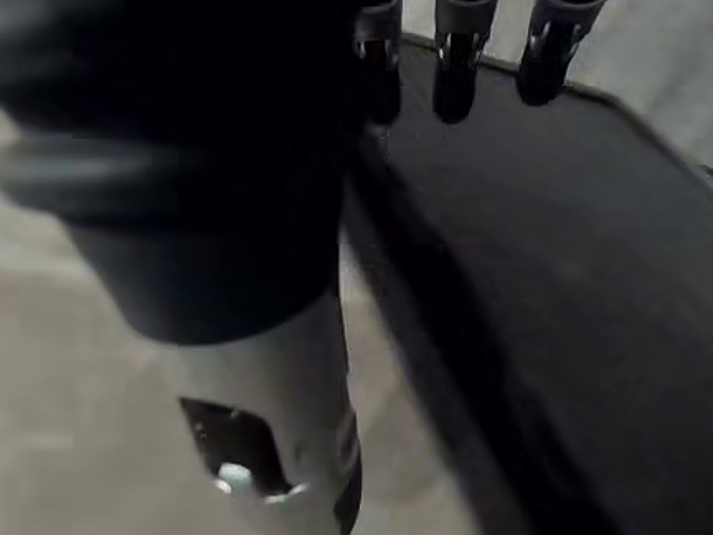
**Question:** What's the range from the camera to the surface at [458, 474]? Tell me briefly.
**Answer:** Looks like 134 mm.

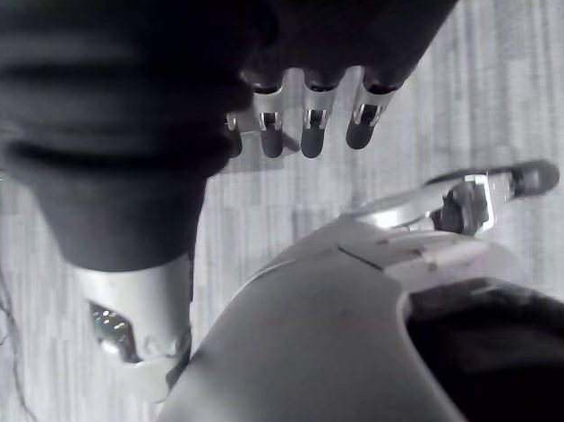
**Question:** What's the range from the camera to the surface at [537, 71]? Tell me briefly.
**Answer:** Looks like 527 mm.

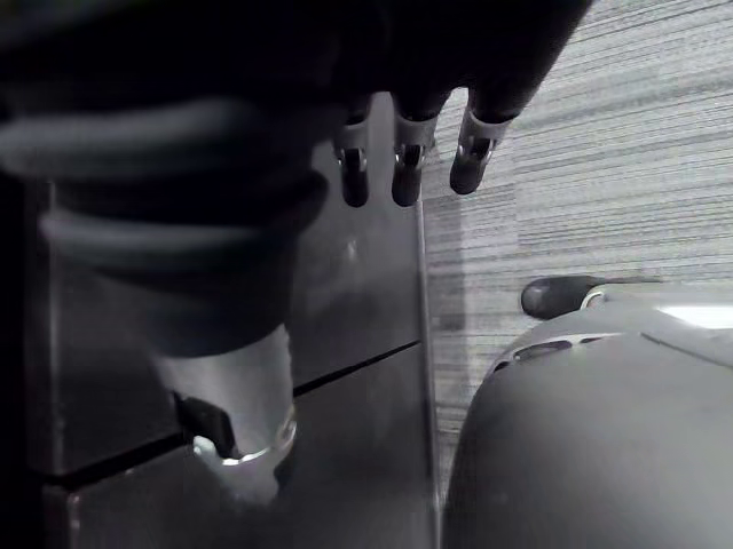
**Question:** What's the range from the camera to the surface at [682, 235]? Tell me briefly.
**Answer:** Looks like 478 mm.

